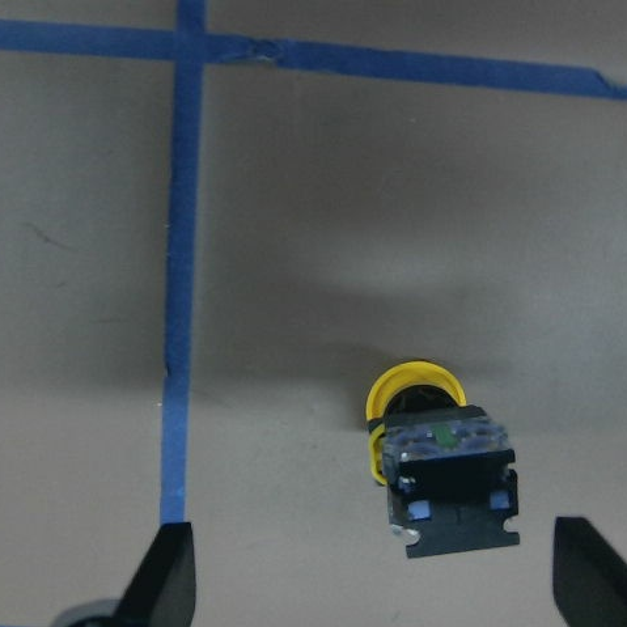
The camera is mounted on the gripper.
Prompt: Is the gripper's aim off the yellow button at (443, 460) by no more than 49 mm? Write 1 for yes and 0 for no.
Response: 1

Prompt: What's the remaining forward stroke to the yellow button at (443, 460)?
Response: 0.011 m

